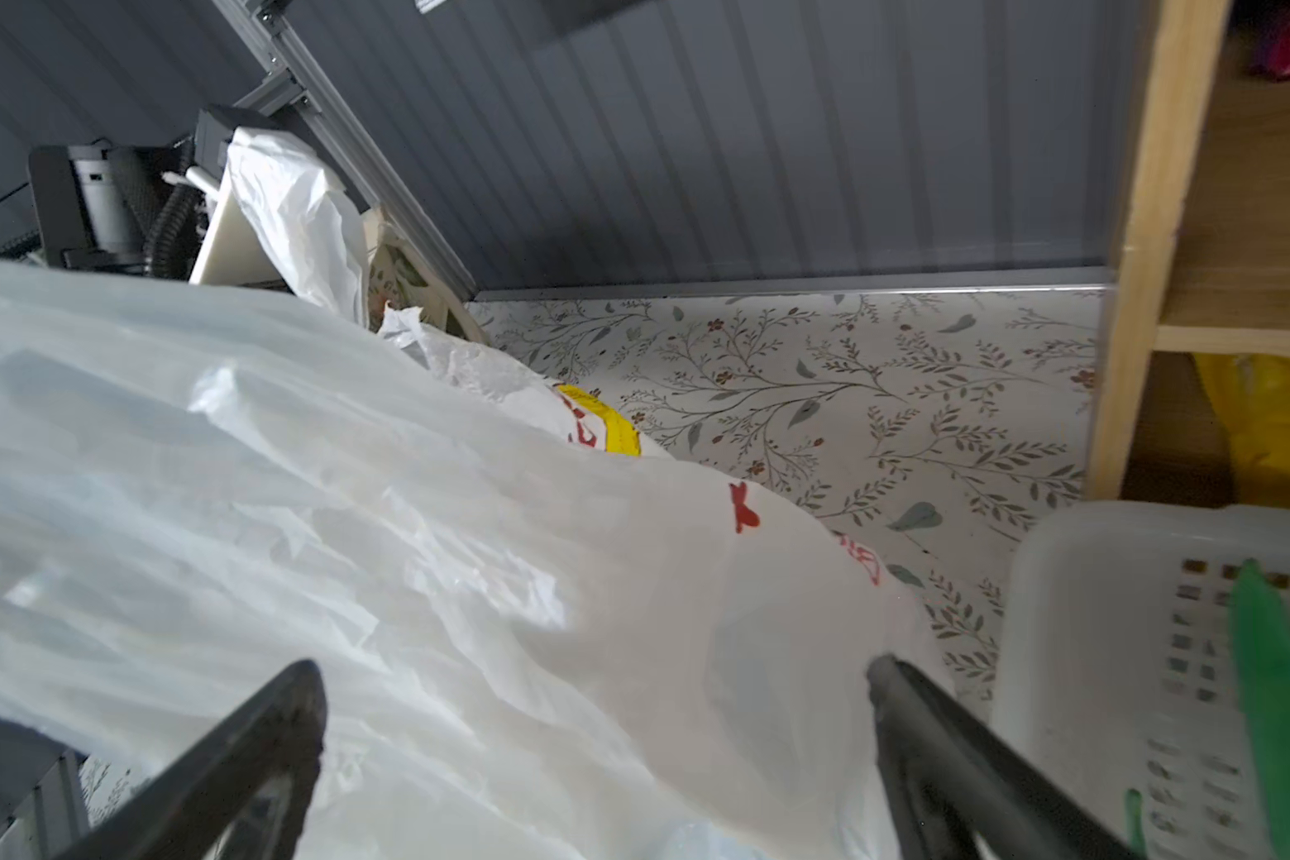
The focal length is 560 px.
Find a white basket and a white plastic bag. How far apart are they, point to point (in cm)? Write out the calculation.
White basket: at (1119, 713), depth ≈ 23.9 cm
White plastic bag: at (297, 207), depth ≈ 23.8 cm
Difference in the image plane ≈ 40.8 cm
Depth difference = 23.9 − 23.8 = 0.1 cm
Total distance = √(difference in the image plane² + depth difference²) = √(40.8² + 0.1²) = 40.8 cm
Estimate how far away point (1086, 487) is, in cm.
25.2
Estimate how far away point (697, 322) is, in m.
0.600
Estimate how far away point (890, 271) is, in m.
0.540
